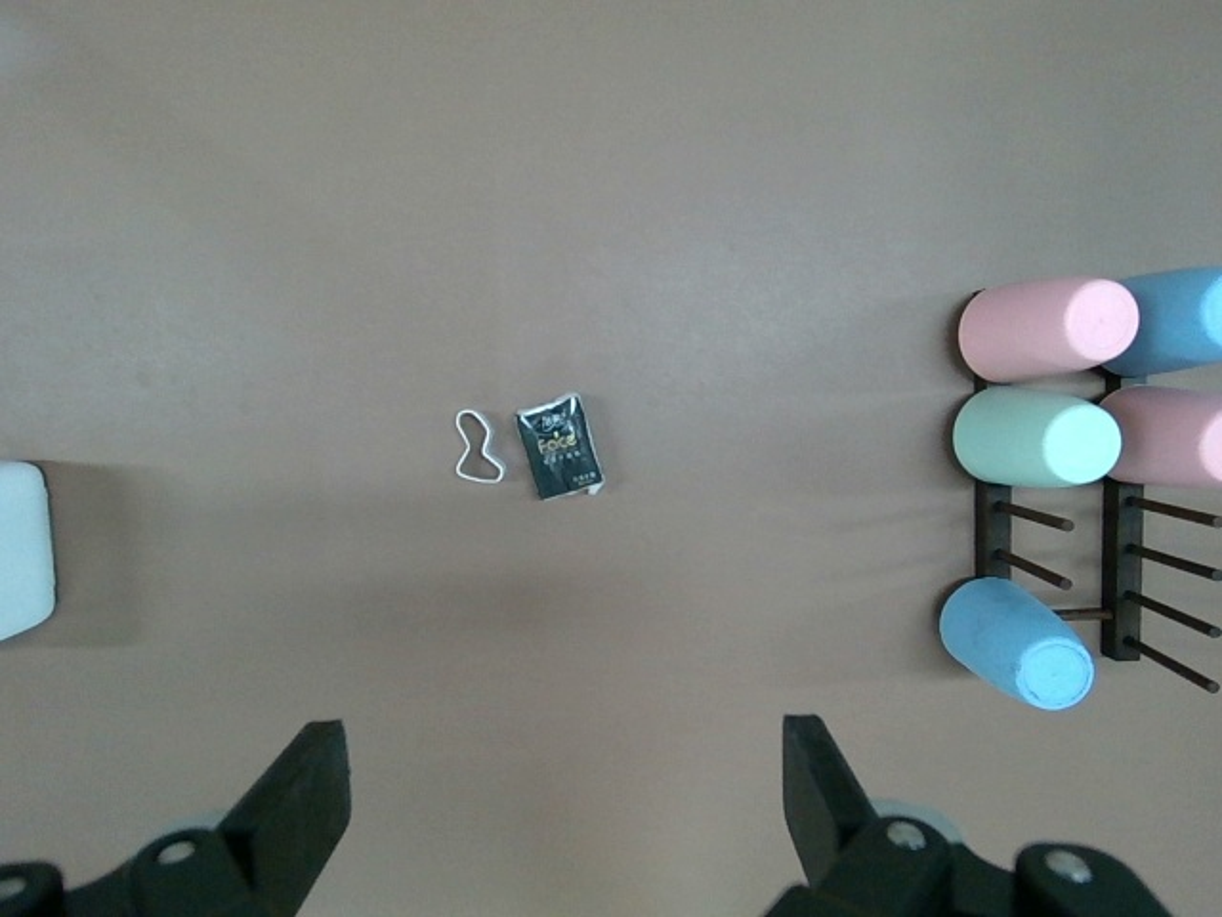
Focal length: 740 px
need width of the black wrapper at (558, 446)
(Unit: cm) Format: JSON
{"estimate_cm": 5.1}

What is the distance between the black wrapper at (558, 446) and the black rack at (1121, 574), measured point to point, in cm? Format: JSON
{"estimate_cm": 47.2}

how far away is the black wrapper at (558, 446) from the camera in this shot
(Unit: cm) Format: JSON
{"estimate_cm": 58.1}

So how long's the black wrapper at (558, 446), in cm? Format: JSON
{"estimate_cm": 7.4}

